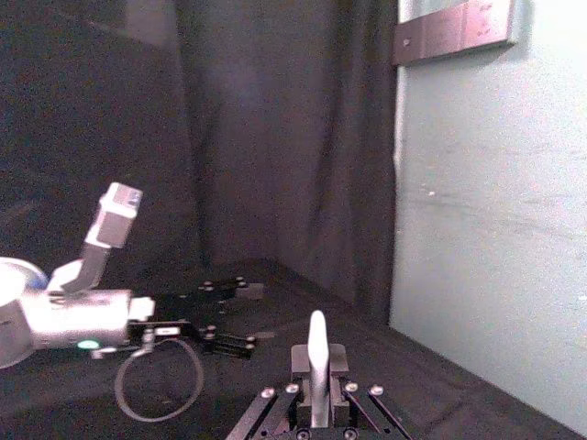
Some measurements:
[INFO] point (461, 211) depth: 0.773m
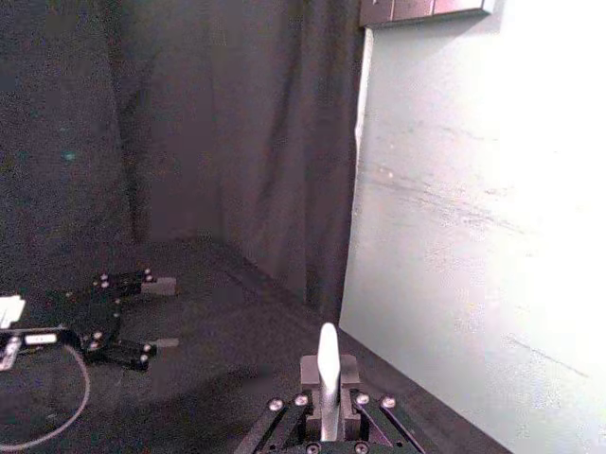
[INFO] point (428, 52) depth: 0.666m
